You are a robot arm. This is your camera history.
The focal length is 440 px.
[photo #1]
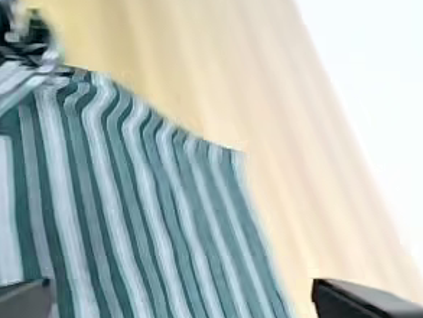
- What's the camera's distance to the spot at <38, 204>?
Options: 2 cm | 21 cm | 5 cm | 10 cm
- 21 cm
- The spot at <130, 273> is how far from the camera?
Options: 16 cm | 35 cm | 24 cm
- 24 cm
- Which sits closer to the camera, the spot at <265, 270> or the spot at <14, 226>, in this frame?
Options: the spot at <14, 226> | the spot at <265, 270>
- the spot at <14, 226>
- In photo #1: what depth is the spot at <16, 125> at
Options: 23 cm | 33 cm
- 23 cm
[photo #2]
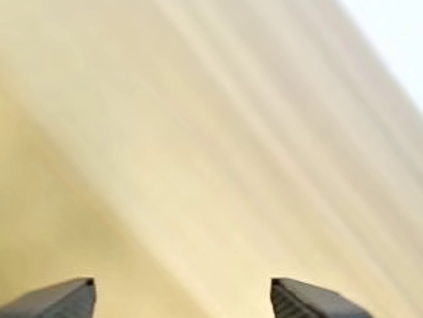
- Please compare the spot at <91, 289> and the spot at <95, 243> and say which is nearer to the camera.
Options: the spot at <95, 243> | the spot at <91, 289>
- the spot at <91, 289>
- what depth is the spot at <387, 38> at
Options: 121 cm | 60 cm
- 60 cm
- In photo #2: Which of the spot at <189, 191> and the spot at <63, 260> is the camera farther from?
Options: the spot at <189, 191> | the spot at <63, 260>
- the spot at <189, 191>
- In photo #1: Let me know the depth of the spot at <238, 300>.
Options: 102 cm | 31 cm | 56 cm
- 31 cm
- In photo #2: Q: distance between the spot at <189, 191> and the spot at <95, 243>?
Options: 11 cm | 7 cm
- 7 cm
